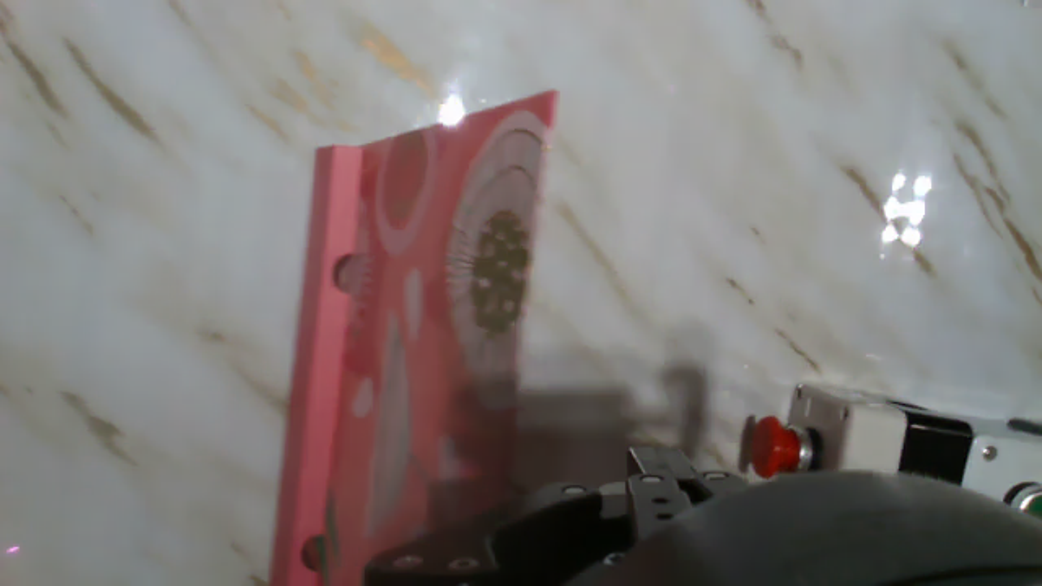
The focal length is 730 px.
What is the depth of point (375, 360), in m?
0.36
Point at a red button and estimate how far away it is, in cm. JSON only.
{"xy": [775, 440], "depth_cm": 40.7}
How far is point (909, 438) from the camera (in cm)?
38.5
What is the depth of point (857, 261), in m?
0.46
